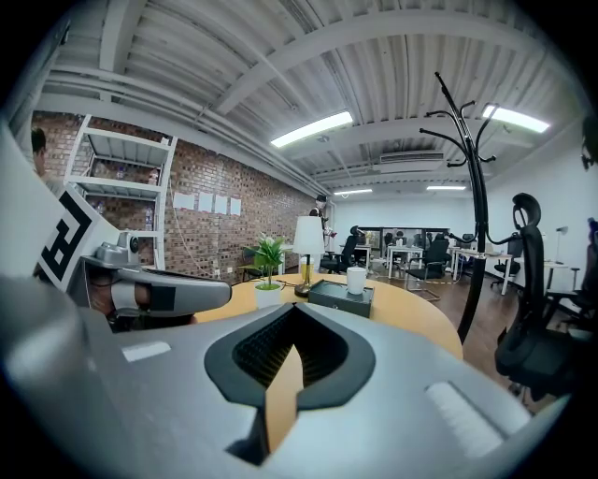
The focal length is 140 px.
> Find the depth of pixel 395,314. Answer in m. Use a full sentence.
Pixel 395,314 sits 0.43 metres from the camera.
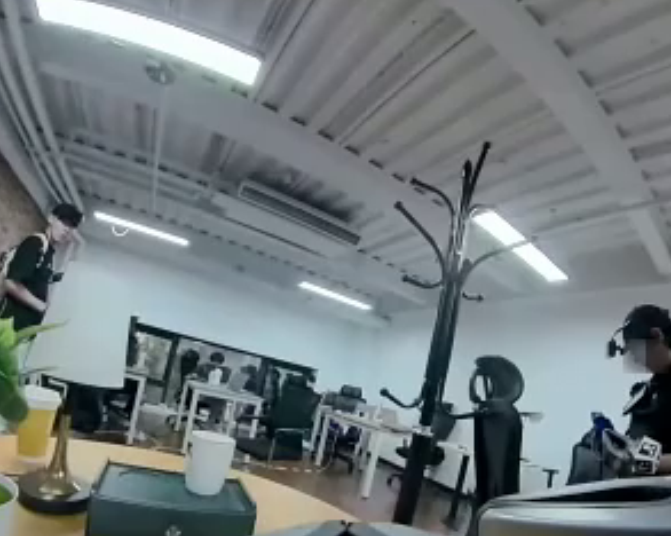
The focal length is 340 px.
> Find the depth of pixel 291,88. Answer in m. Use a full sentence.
Pixel 291,88 sits 2.42 metres from the camera.
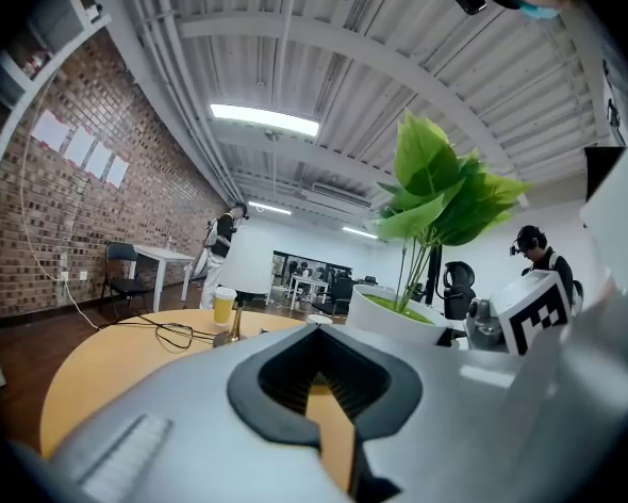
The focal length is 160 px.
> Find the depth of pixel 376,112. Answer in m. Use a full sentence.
Pixel 376,112 sits 1.47 metres from the camera.
